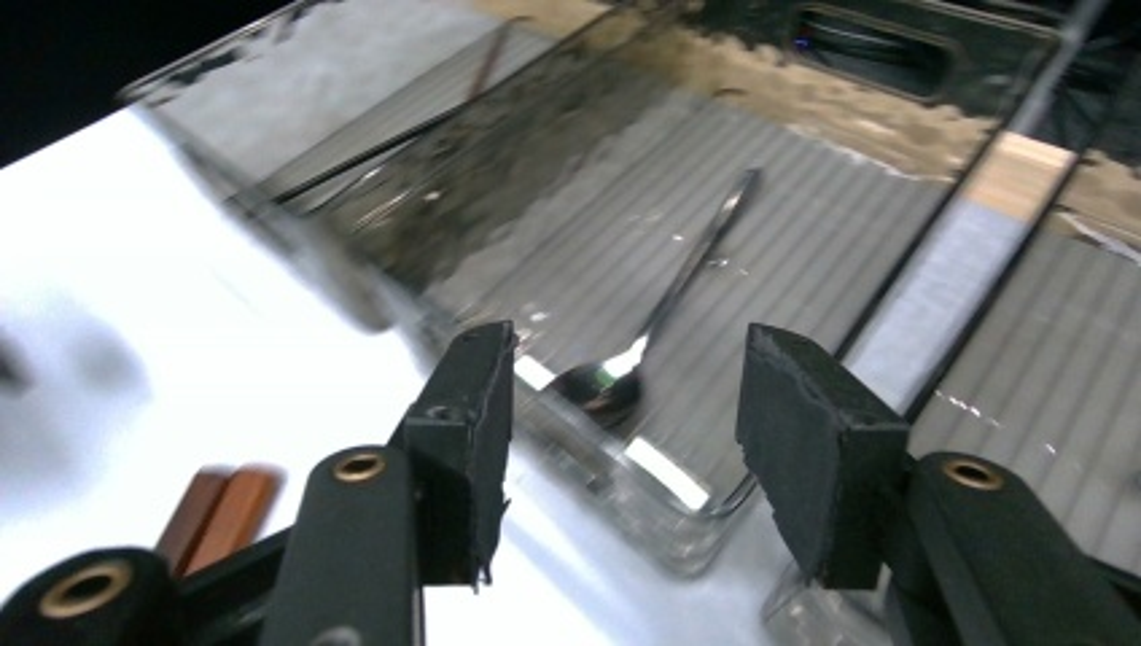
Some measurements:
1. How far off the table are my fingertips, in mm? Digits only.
119
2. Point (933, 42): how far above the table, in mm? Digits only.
56
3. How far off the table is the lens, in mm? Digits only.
214
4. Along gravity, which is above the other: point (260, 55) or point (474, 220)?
point (260, 55)
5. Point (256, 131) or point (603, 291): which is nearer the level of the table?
point (603, 291)
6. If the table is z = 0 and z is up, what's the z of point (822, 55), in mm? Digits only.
33
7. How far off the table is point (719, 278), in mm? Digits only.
0
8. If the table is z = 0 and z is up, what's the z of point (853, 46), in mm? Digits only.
42
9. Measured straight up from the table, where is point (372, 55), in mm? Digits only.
30
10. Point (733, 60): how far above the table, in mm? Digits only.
18
